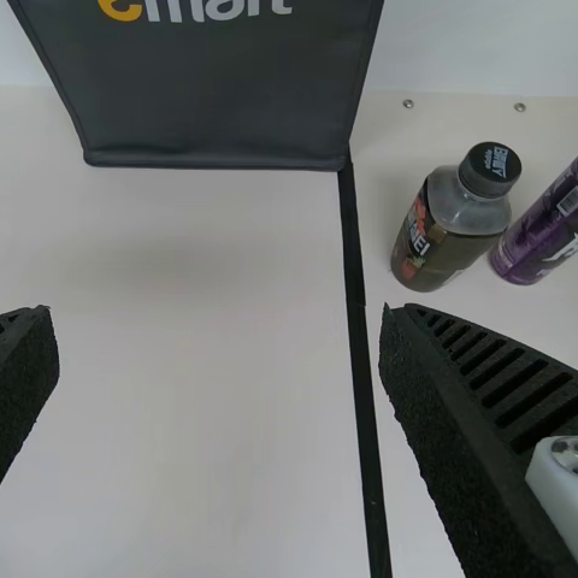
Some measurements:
Query: how wide would u say the bottle at x=459, y=216 is
Report lengths in centimeters. Just the number.
Result: 7.3
Query: i need the depth for the bottle at x=459, y=216
Report lengths in centimeters. Just the number.
Result: 37.1
Query: What's the z-distance of the black strip at x=349, y=216 from the camera in centimeters? Just the number.
Result: 52.2
